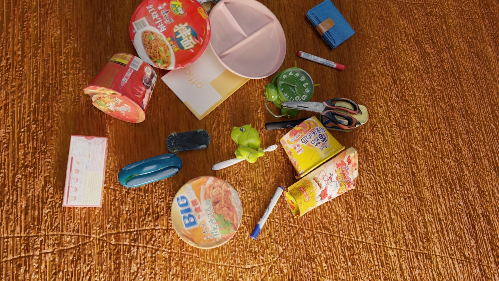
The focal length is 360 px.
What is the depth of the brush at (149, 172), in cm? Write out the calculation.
Edges: (118, 179), (181, 161)
True size parallel to the image plane ~ 14.8 cm
Size in the image = sqrt((181 - 118)**2 + (179 - 161)**2) = 66 px
Distance from the camera = focal length * true size / size in the image = 360 * 14.8 / 66 = 80.7 cm
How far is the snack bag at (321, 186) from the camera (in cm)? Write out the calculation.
Edges: (287, 204), (358, 159)
True size parallel to the image plane ~ 21.1 cm
Size in the image = sqrt((358 - 287)**2 + (204 - 159)**2) = 84 px
Distance from the camera = focal length * true size / size in the image = 360 * 21.1 / 84 = 90.4 cm
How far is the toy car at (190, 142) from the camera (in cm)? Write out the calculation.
Edges: (166, 144), (210, 138)
True size parallel to the image plane ~ 10.7 cm
Size in the image = sqrt((210 - 166)**2 + (144 - 138)**2) = 44 px
Distance from the camera = focal length * true size / size in the image = 360 * 10.7 / 44 = 87.5 cm
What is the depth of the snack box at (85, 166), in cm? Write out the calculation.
Edges: (88, 135), (81, 206)
True size parallel to the image plane ~ 15.7 cm
Size in the image = sqrt((88 - 81)**2 + (206 - 135)**2) = 71 px
Distance from the camera = focal length * true size / size in the image = 360 * 15.7 / 71 = 79.6 cm
